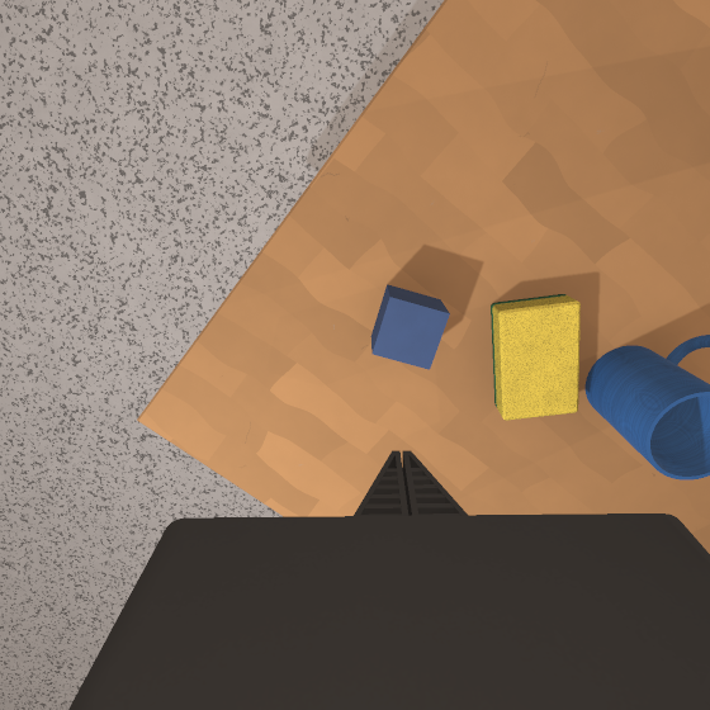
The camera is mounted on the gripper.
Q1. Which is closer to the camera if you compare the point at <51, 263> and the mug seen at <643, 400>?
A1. the mug seen at <643, 400>

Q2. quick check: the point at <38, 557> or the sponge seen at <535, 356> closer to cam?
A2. the sponge seen at <535, 356>

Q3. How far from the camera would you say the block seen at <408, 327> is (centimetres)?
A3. 37.6 centimeters

